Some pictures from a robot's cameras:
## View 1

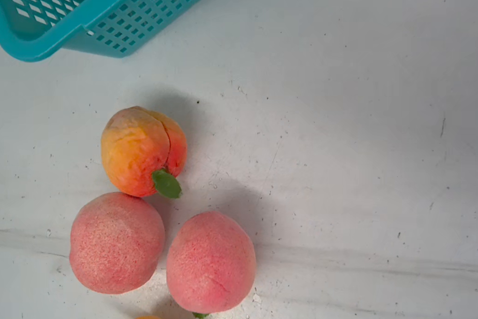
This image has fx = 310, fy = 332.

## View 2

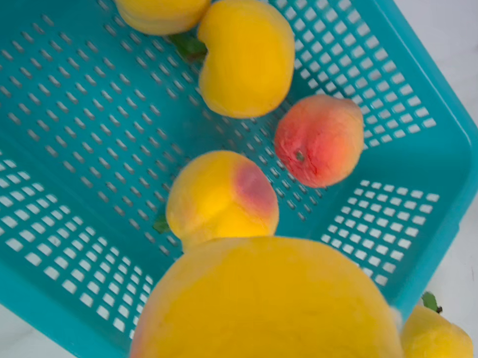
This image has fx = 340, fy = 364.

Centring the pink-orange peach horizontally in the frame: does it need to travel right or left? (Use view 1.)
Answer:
Right.
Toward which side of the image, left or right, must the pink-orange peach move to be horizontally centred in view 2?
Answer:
Left.
